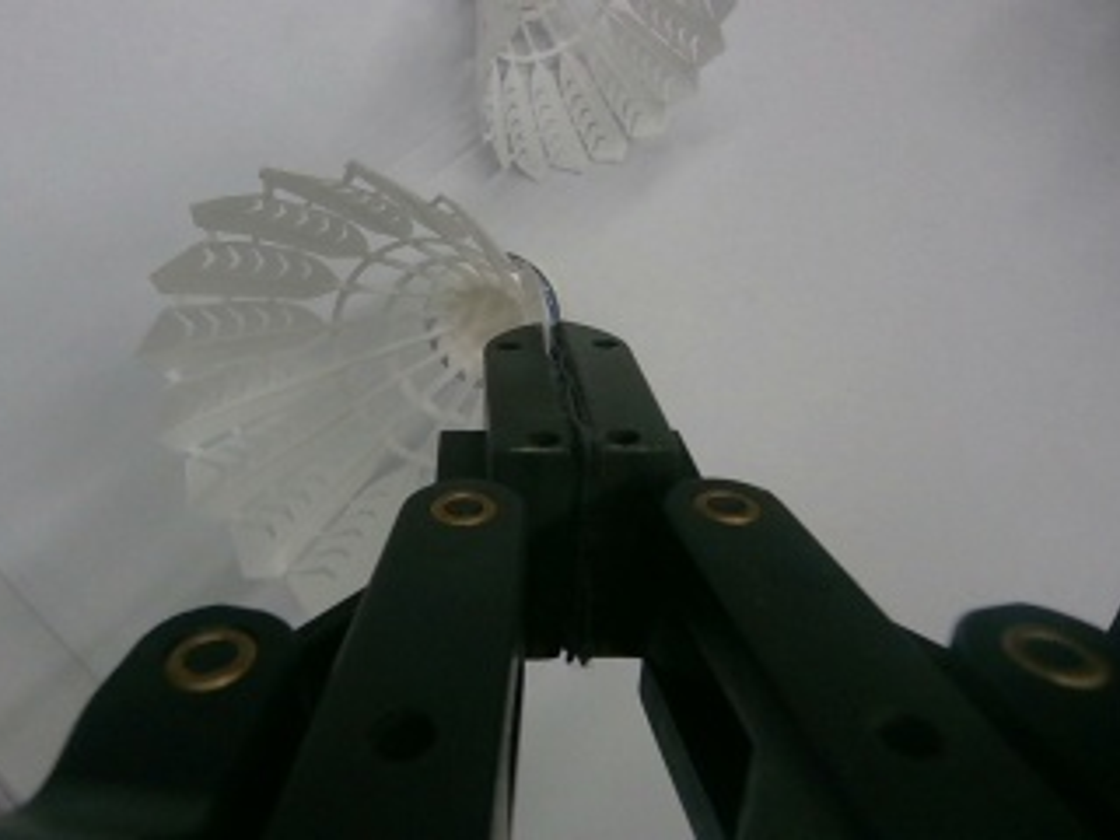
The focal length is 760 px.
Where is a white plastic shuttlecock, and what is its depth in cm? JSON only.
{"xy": [344, 292], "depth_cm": 14.7}
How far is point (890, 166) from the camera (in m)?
0.24
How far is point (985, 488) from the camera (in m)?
0.22
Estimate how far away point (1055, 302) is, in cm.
24.3
